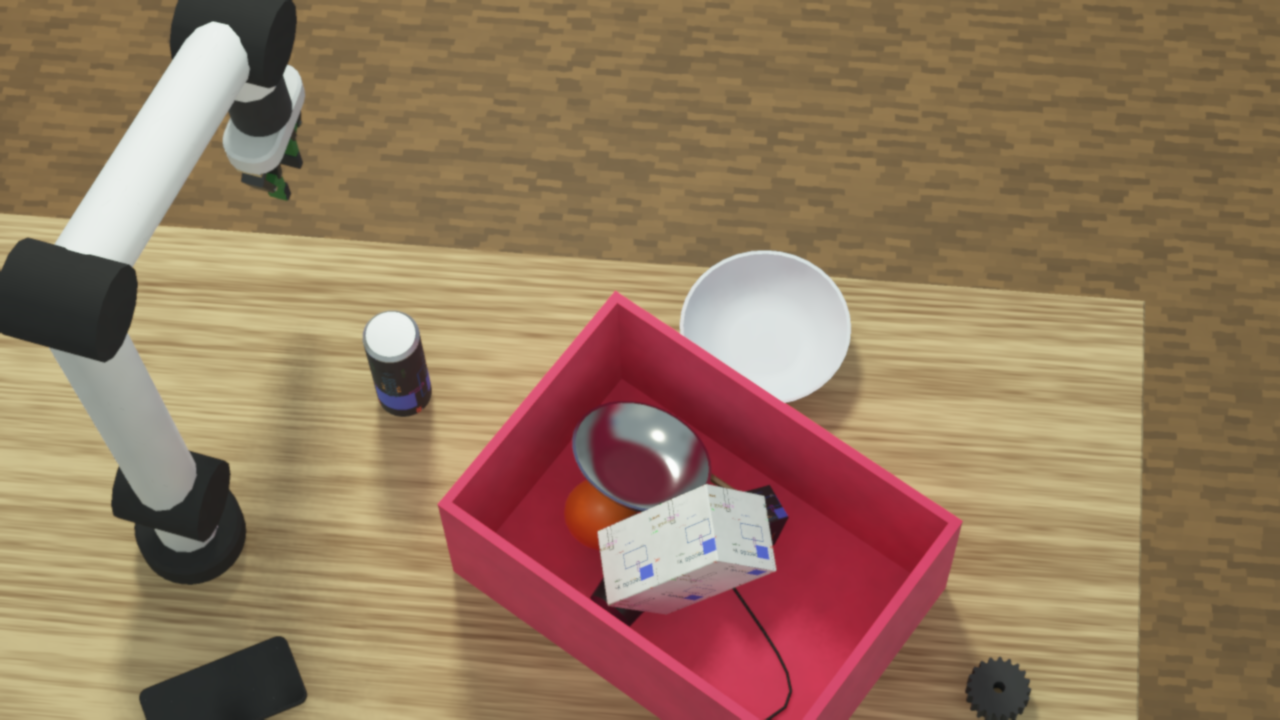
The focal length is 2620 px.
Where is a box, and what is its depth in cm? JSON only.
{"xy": [686, 550], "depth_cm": 222.8}
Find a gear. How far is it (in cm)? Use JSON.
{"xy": [1000, 680], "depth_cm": 238.2}
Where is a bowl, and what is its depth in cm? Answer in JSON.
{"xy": [770, 321], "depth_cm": 255.8}
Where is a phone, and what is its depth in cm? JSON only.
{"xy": [231, 687], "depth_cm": 240.6}
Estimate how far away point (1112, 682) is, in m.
2.401
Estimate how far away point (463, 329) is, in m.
2.565
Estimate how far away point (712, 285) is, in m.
2.549
